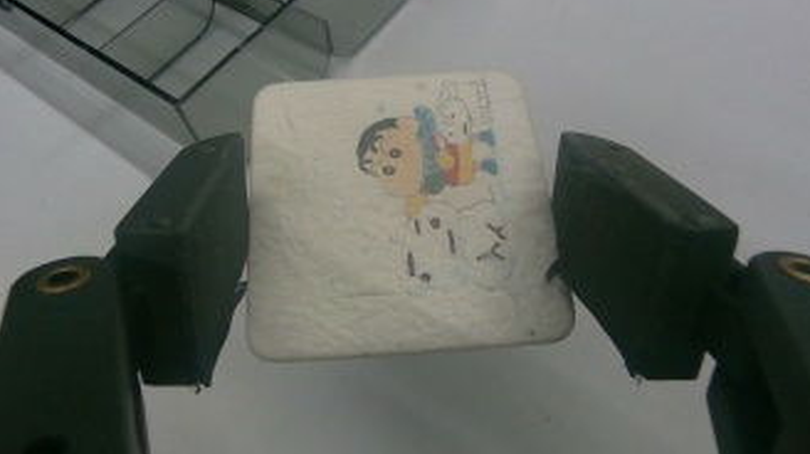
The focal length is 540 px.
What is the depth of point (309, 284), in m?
0.090
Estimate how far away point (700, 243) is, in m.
0.066
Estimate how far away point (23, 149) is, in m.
0.198
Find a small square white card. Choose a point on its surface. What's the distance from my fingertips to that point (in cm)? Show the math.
Where the fingertips would meet: pixel (404, 208), depth ≈ 11.2 cm
Small square white card: pixel (403, 230), depth ≈ 9.2 cm
Forward = object depth − fingertip depth = 9.2 − 11.2 = -2.0 cm
Right of the fingertips ≈ -0.2 cm
Down from the fingertips ≈ 0.3 cm
Straight-line distance = √(forward² + right² + down²) = √((-2.0)² + (-0.2)² + 0.3²) = 2.0 cm
